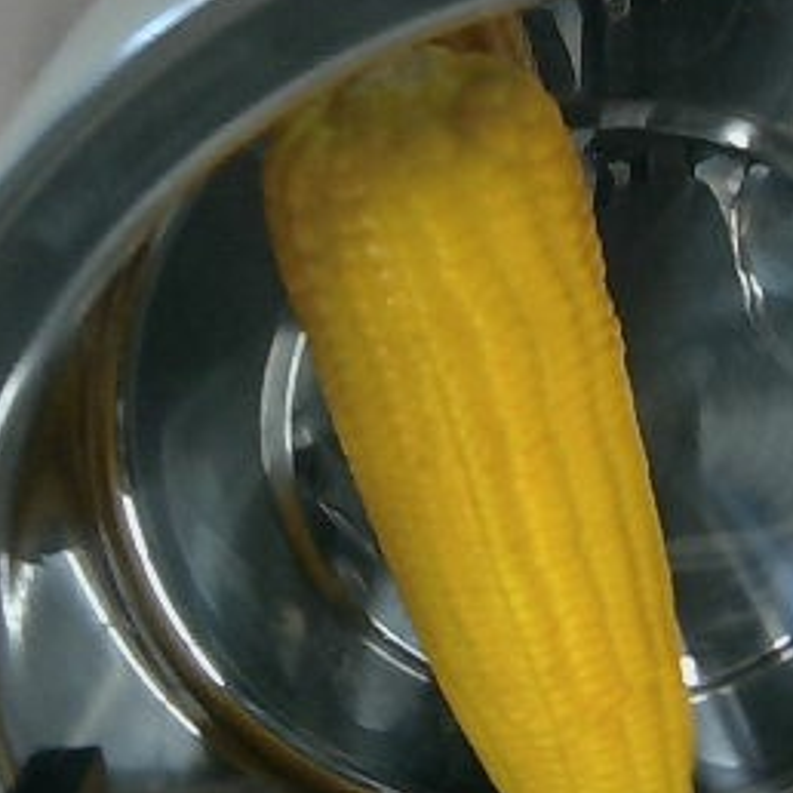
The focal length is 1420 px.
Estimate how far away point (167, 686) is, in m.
0.249
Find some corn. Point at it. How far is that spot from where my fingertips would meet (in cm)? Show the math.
Where the fingertips would meet: pixel (530, 773), depth ~ 16.0 cm
Corn: pixel (428, 195), depth ~ 20.8 cm
Ahead = object depth - fingertip depth = 20.8 - 16.0 = 4.8 cm
Right of the fingertips ~ -1.1 cm
Down from the fingertips ~ -6.7 cm
Distance = sqrt(ahead**2 + right**2 + down**2) = sqrt(4.8**2 + (-1.1)**2 + (-6.7)**2) = 8.3 cm
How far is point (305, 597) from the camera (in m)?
0.272
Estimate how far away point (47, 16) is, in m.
0.289
